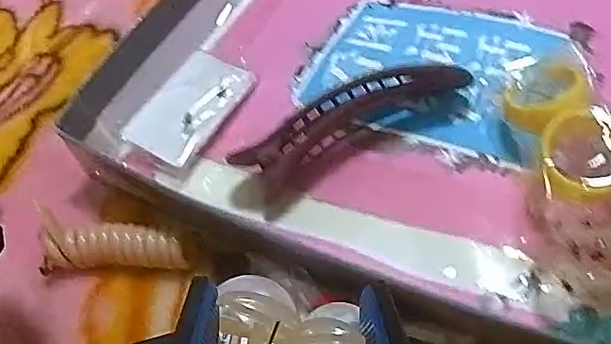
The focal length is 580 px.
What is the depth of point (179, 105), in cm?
28.5
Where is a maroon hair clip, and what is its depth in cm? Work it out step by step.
Location: (322, 123)
Edge pixels: (256, 168), (442, 64)
Size in the image = √((442 - 256)² + (168 - 64)²) = 213 px
Physical size ≈ 9.0 cm
Depth = focal length × physical size / size in the image = 580 × 9.0 / 213 = 24.5 cm
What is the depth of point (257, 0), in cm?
34.2
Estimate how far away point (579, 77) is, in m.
0.214
